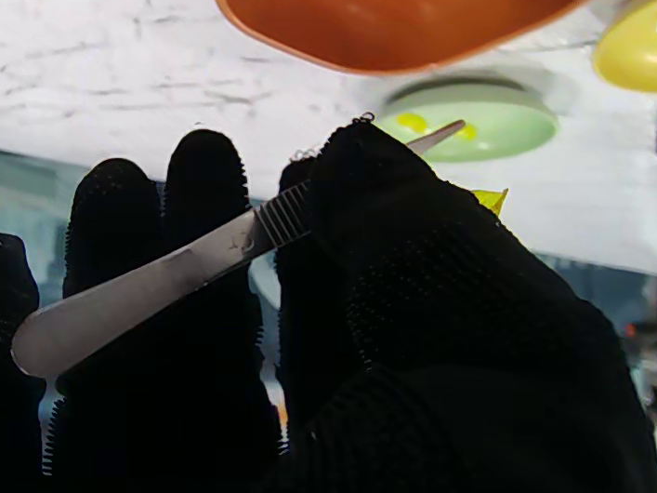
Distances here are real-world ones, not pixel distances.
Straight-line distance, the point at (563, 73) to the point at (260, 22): 6.6 inches.
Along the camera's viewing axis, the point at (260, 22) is 6.5 inches out.
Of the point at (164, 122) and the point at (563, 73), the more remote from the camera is the point at (164, 122).
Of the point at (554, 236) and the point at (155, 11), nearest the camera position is the point at (155, 11).
